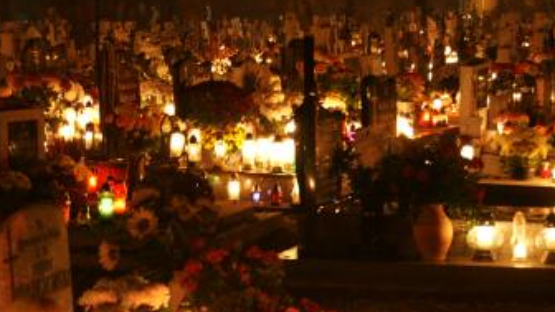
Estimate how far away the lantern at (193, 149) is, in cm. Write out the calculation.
Edges: (193, 132), (193, 163)
True size ≈ 26.0 cm
Apparent size = 163 - 132 = 31 px
Focal length ≈ 1430 px
Depth = focal length · true size / apparent size = 1430 · 26.0 / 31 = 1199.4 cm
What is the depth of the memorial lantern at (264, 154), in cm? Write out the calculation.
Edges: (264, 137), (262, 169)
True size ≈ 26.6 cm
Apparent size = √((264 - 262)² + (169 - 137)²) = 32 px
Depth = focal length · true size / apparent size = 1430 · 26.6 / 32 = 1188.7 cm
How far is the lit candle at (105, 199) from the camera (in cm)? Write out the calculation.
Edges: (105, 181), (106, 218)
True size ≈ 24.2 cm
Apparent size = √((106 - 105)² + (218 - 181)²) = 37 px
Depth = focal length · true size / apparent size = 1430 · 24.2 / 37 = 935.3 cm
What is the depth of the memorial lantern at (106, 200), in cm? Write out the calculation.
Edges: (106, 182), (106, 218)
True size ≈ 23.6 cm
Apparent size = 218 - 182 = 36 px
Depth = focal length · true size / apparent size = 1430 · 23.6 / 36 = 937.4 cm
